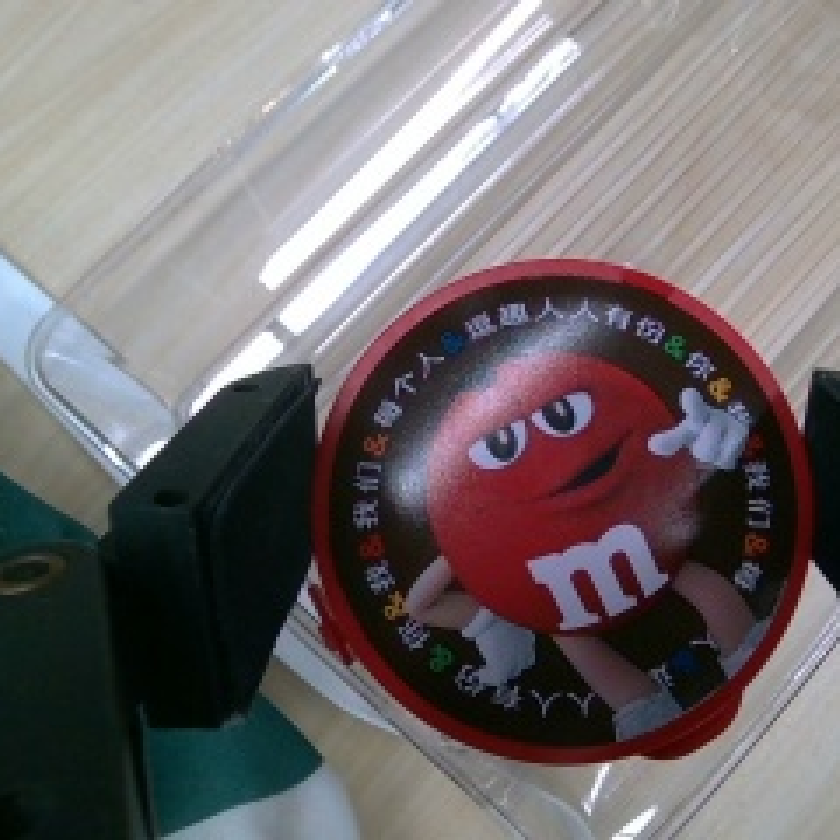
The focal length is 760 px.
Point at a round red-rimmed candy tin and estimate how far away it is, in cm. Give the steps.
Position in the image: (565, 470)
Edges: (563, 260), (563, 761)
Apparent size = 761 - 260 = 501 px
Actual size ~ 6.2 cm
Depth = focal length * actual size / apparent size = 760 * 6.2 / 501 = 9.4 cm
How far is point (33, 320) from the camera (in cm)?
22.7
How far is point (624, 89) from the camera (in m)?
0.250
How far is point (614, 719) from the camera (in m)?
0.093
